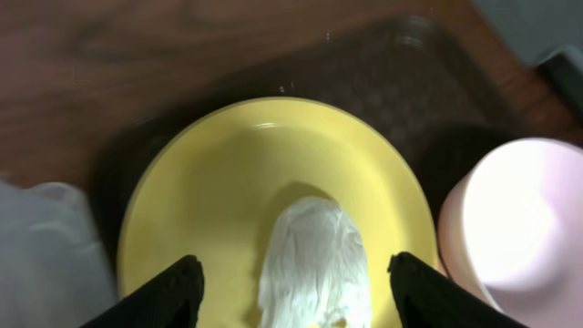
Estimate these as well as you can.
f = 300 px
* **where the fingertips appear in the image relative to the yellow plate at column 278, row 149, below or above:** Below.
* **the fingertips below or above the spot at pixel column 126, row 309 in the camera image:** Above.
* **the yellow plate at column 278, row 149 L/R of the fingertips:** Left.
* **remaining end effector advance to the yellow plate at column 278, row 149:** 12.5 centimeters.
